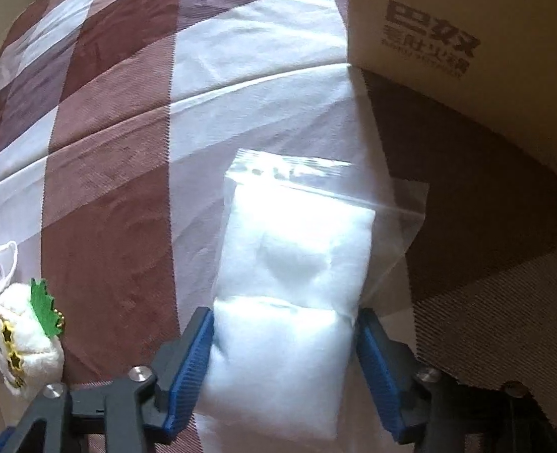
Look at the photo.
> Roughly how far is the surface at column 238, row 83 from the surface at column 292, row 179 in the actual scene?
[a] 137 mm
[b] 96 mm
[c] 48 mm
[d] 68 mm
d
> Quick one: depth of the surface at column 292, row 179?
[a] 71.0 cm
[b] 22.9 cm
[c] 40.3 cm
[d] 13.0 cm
d
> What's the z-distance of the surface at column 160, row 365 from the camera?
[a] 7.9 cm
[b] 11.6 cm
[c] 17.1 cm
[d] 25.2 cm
a
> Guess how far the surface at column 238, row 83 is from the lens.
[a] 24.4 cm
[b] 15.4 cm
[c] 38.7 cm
b
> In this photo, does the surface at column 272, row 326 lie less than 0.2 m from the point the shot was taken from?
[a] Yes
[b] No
a
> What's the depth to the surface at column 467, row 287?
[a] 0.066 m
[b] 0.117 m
b
